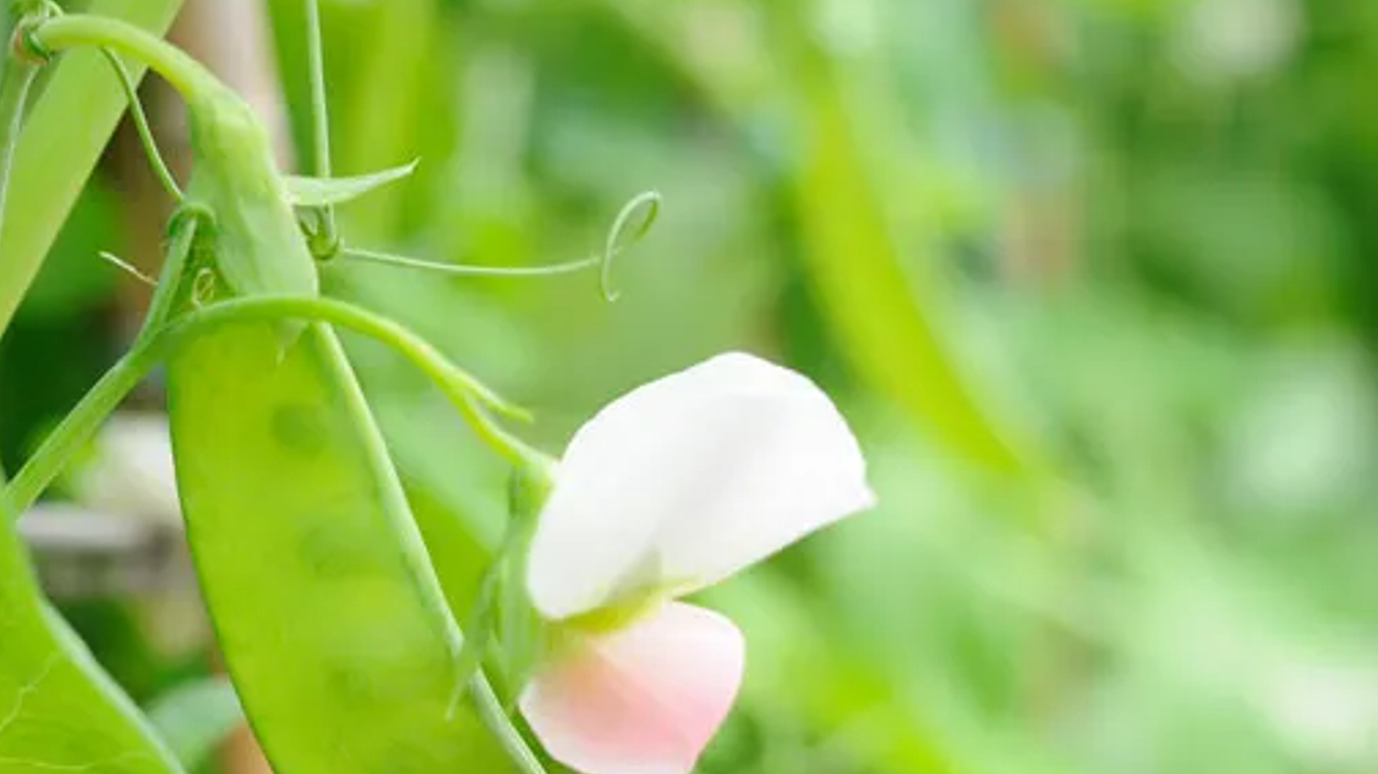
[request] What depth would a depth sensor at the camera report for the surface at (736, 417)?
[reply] Around 20.5 cm.
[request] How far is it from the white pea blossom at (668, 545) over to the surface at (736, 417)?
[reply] Around 1.0 cm.
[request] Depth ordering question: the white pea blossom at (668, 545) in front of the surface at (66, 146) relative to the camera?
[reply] Yes.
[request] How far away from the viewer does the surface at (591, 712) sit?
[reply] Around 21.4 cm.
